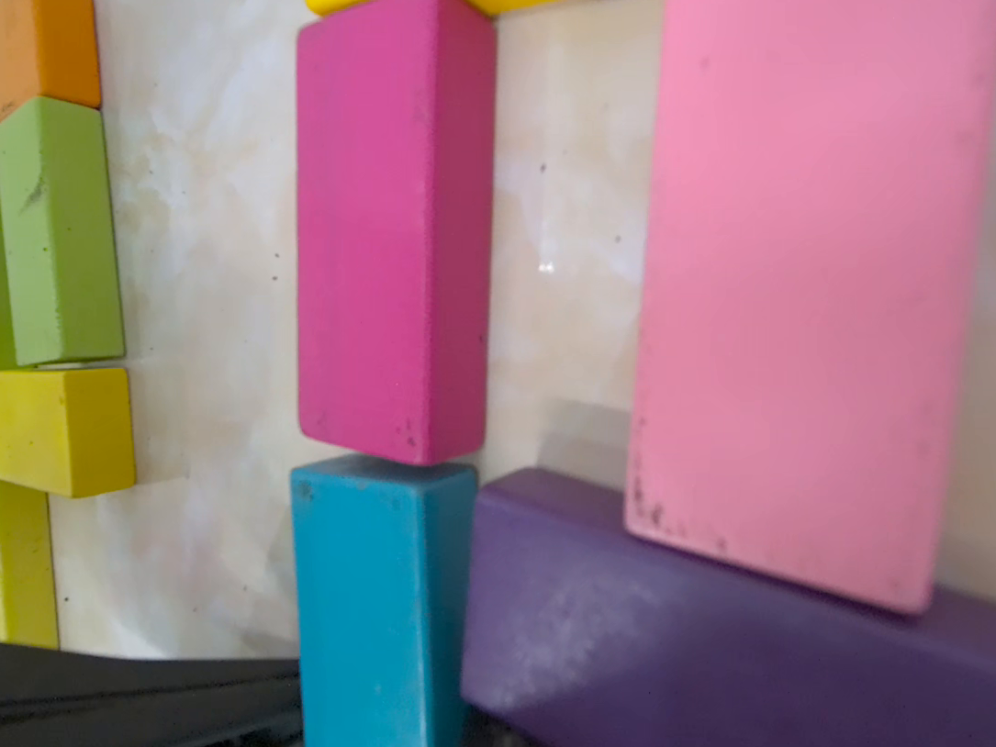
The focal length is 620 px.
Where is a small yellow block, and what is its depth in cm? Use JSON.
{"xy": [53, 413], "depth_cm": 15.6}
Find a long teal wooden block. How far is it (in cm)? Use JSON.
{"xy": [384, 519], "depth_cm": 8.8}
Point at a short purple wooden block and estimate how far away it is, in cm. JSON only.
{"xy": [849, 738], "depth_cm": 5.9}
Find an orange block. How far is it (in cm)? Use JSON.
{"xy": [29, 53], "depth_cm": 15.2}
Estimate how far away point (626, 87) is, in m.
0.083
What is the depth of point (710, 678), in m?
0.066
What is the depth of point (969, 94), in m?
0.051
